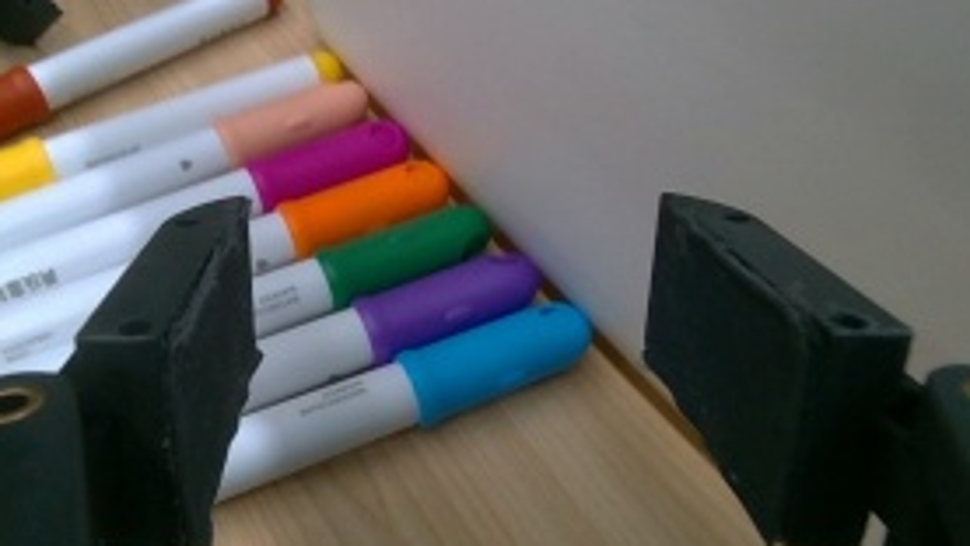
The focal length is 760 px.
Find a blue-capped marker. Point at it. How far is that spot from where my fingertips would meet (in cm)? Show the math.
Where the fingertips would meet: pixel (447, 255), depth ≈ 11.2 cm
Blue-capped marker: pixel (453, 376), depth ≈ 17.0 cm
Forward = object depth - fingertip depth = 17.0 - 11.2 = 5.8 cm
Right of the fingertips ≈ 0.6 cm
Down from the fingertips ≈ 3.1 cm
Total distance = √(forward² + right² + down²) = √(5.8² + 0.6² + 3.1²) = 6.6 cm
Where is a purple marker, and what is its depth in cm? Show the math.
Pixel: (477, 292)
Opposite edges: (375, 294), (395, 350)
Span in pixels = √((395 - 375)² + (350 - 294)²) = 59 px
Real span ≈ 1.4 cm
Distance = focal length · real span / span in pixels = 760 · 1.4 / 59 = 18.0 cm
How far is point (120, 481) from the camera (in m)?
0.069
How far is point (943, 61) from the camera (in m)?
0.090
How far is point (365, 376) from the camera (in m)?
0.169
